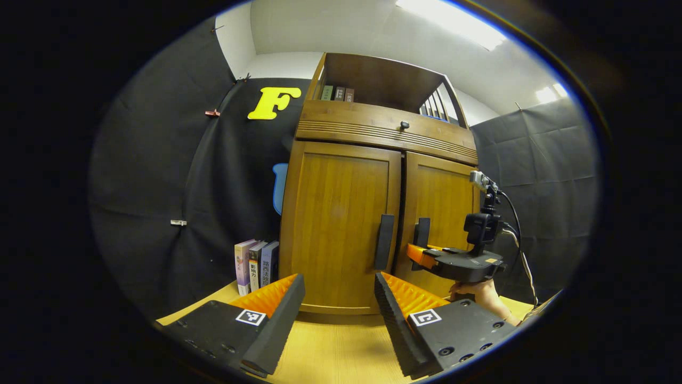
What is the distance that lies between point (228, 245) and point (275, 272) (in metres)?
0.412

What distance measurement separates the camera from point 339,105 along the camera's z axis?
43.7 centimetres

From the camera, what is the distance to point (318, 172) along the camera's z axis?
0.410 m

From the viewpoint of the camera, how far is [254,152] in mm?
833

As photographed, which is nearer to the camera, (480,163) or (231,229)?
(231,229)

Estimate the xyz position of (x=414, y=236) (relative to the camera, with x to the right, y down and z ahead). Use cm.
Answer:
(19.5, 12.1, 40.0)

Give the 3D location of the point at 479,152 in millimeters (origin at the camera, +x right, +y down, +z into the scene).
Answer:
(1206, -407, 1049)

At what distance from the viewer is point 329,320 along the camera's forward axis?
0.421m

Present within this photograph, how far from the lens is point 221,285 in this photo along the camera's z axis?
66.9 cm

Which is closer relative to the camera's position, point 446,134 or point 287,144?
point 446,134

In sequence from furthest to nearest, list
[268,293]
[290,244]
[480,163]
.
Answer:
[480,163] → [290,244] → [268,293]

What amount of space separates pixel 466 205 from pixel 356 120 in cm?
44.0

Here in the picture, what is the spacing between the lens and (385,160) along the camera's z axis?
42.0 centimetres

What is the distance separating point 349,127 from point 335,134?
4.6 cm

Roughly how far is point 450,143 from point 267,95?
110.5 cm

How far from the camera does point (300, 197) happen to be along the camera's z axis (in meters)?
0.398

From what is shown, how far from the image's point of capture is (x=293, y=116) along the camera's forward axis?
0.911 metres
